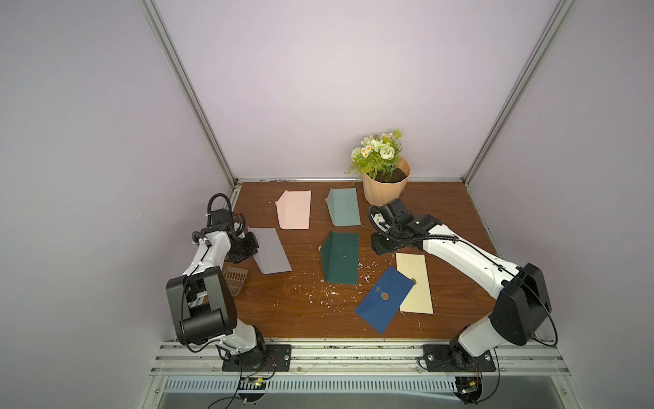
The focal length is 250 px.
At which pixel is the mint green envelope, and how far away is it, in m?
(343, 203), 1.136 m
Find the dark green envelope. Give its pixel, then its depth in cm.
(340, 250), 99.9 cm
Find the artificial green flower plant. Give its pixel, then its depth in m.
(376, 157), 0.900 m
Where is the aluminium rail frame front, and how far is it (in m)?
(310, 358), 0.766 m
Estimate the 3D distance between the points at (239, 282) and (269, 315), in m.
0.171
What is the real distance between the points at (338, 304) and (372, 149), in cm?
55.9
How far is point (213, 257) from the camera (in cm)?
52.4
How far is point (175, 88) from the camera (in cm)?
86.2
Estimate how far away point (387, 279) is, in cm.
91.2
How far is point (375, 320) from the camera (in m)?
0.816
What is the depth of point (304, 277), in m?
0.924
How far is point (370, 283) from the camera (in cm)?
90.0
